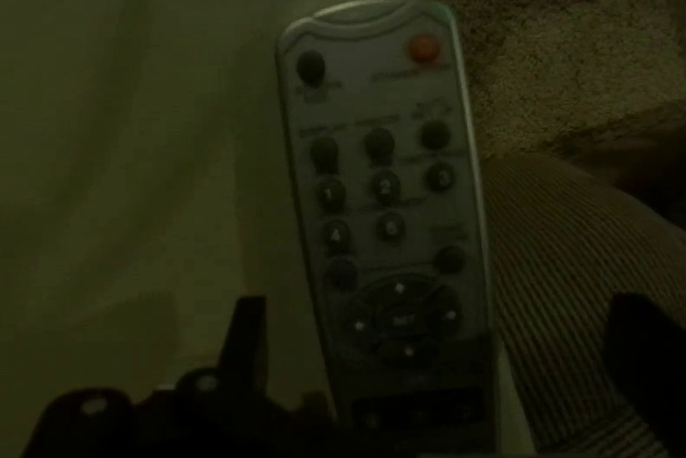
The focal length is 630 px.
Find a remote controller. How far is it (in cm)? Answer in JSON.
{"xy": [373, 90], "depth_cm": 14.9}
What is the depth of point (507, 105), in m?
0.859
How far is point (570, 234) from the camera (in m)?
0.434
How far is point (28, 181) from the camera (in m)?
0.174
